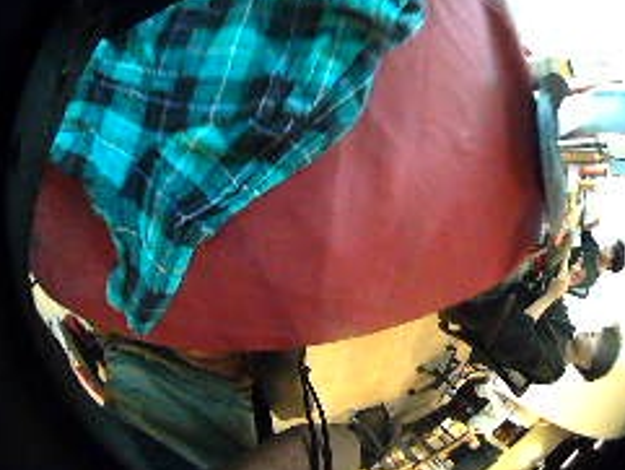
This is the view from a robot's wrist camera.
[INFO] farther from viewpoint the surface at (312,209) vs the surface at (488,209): the surface at (488,209)
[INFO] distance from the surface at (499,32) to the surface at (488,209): 16.8 in
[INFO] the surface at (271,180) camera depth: 5.9 in
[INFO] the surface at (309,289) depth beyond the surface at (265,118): 1.8 in
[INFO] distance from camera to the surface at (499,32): 6.0 in
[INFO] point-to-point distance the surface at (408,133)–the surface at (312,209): 4.8 in
